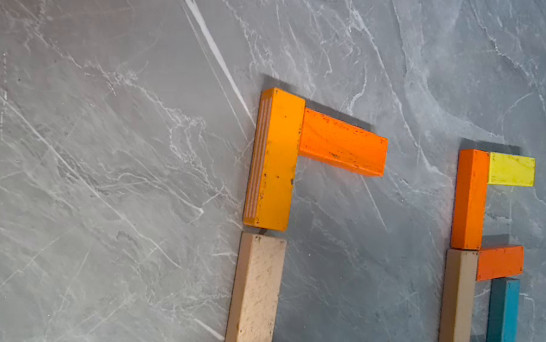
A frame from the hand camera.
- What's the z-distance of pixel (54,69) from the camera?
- 20.1cm
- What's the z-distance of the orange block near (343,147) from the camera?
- 31.2cm
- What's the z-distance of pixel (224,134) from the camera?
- 26.6cm
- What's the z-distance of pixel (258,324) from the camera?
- 26.0cm
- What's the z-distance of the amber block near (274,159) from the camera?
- 27.3cm
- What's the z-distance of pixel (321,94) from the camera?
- 32.0cm
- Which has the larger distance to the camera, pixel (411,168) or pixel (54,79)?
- pixel (411,168)
